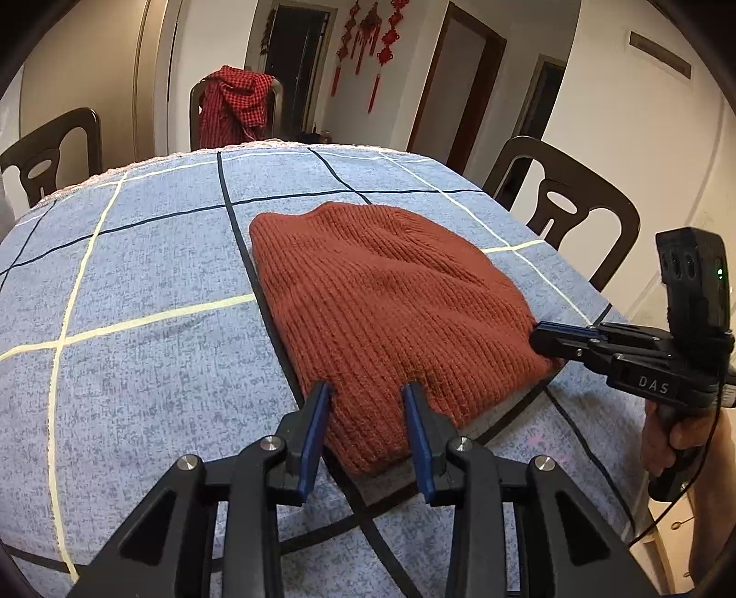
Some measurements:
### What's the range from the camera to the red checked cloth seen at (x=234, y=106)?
About 75.1cm from the camera.

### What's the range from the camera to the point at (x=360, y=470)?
About 10.6cm from the camera.

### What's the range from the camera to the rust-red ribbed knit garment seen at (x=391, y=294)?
About 15.9cm from the camera.

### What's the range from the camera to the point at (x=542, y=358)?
About 16.1cm from the camera.

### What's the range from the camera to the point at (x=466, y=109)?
About 229.0cm from the camera.

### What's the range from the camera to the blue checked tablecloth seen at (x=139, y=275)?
About 17.3cm from the camera.

